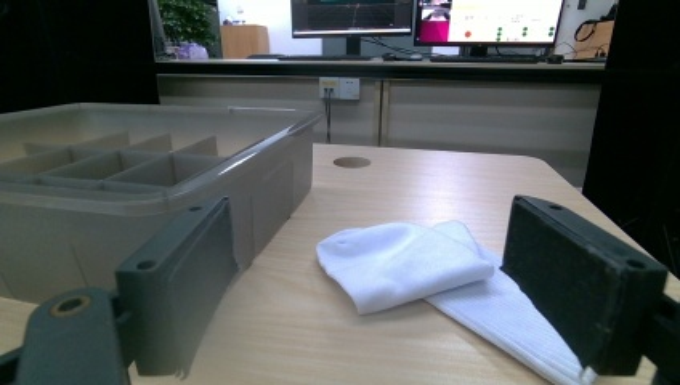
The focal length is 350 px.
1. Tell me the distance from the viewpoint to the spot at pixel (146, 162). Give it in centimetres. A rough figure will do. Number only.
29
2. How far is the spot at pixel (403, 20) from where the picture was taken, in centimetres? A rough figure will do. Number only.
155
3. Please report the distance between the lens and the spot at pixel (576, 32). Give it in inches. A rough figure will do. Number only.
60
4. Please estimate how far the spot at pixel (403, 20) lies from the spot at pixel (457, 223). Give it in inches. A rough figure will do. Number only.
61
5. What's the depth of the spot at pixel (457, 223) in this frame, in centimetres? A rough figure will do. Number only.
25
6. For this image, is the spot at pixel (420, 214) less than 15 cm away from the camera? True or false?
False.
